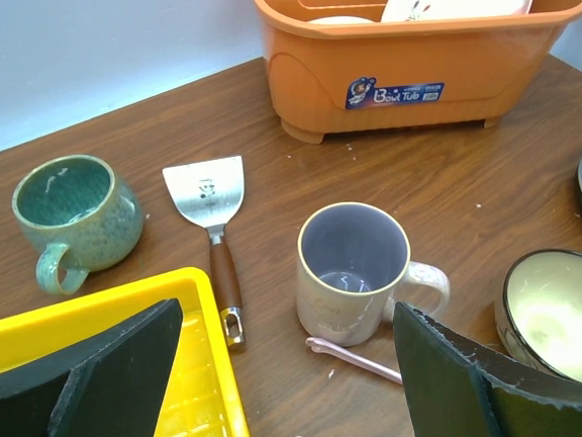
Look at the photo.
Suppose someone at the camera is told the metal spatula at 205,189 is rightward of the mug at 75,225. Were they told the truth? Yes
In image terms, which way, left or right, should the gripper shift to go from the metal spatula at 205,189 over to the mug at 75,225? Left
